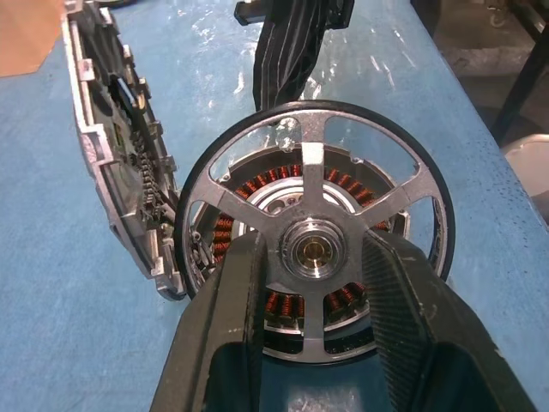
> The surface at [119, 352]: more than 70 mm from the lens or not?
Yes.
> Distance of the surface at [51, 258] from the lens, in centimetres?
~18.9 cm.
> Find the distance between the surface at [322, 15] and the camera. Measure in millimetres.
~167 mm.
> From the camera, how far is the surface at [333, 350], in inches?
~4.8 in.
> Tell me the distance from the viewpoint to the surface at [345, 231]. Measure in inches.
~3.8 in.
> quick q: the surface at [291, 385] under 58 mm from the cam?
No.
